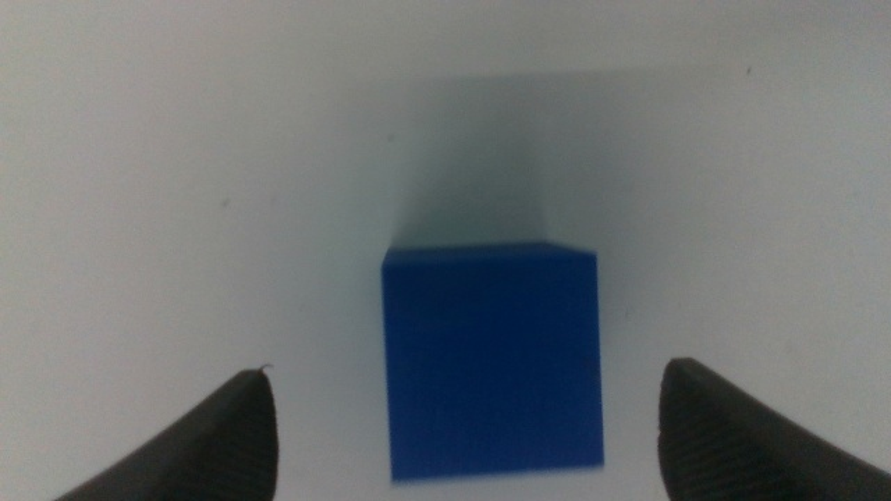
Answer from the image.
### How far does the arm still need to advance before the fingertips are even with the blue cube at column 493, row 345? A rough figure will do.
The remaining forward travel before the fingers are even with the blue cube at column 493, row 345 is 1 in.

